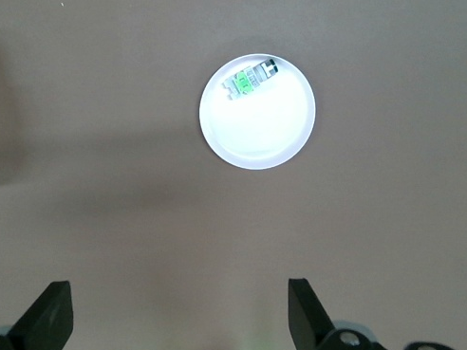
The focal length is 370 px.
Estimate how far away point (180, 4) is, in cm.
56.8
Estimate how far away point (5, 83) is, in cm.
59.7
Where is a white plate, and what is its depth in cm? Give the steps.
Location: (257, 130)
Edges: (199, 111), (314, 111)
Apparent size = 314 - 199 = 115 px
Actual size ≈ 18.4 cm
Depth = focal length · actual size / apparent size = 370 · 18.4 / 115 = 59.2 cm
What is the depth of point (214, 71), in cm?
58.9
